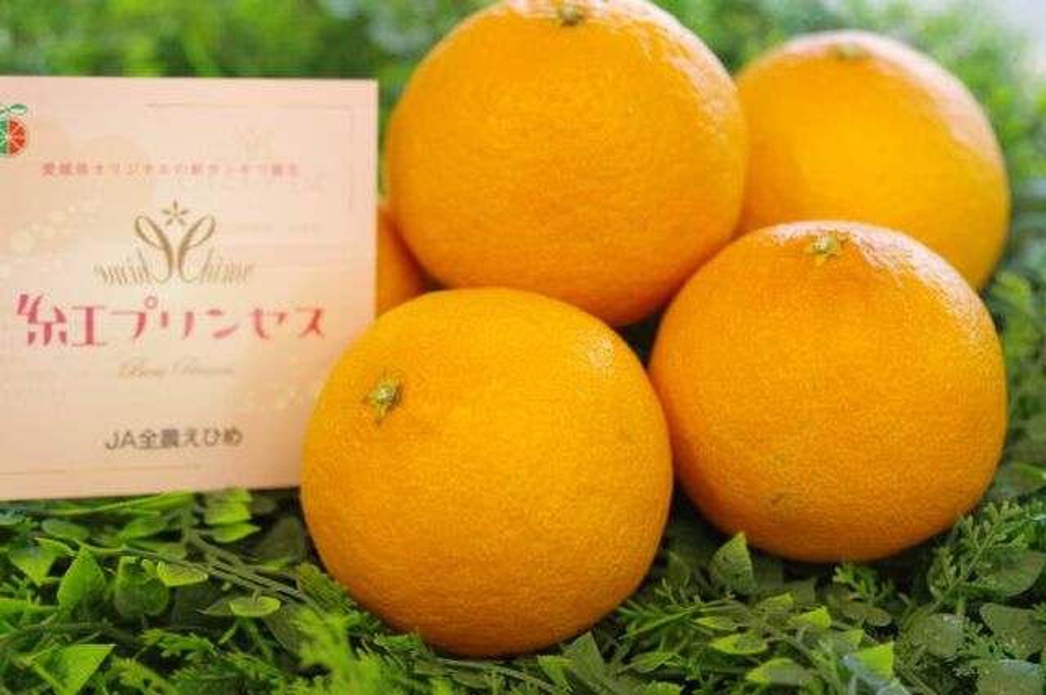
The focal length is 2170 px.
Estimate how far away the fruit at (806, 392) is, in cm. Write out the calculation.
Endpoints: (648, 372), (1006, 372)
Physical size ≈ 8.0 cm
Size in pixels = 1006 − 648 = 358 px
Distance from the camera = focal length × physical size / size in pixels = 2170 × 8.0 / 358 = 48.5 cm
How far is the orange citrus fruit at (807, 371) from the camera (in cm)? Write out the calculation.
Endpoints: (653, 386), (1007, 386)
Physical size ≈ 7.9 cm
Size in pixels = 1007 − 653 = 354 px
Distance from the camera = focal length × physical size / size in pixels = 2170 × 7.9 / 354 = 48.4 cm
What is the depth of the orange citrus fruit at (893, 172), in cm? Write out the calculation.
Endpoints: (746, 175), (1007, 175)
Physical size ≈ 6.7 cm
Size in pixels = 1007 − 746 = 261 px
Distance from the camera = focal length × physical size / size in pixels = 2170 × 6.7 / 261 = 55.7 cm
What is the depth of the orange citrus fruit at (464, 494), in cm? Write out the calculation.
Endpoints: (300, 472), (672, 472)
Physical size ≈ 8.0 cm
Size in pixels = 672 − 300 = 372 px
Distance from the camera = focal length × physical size / size in pixels = 2170 × 8.0 / 372 = 46.7 cm
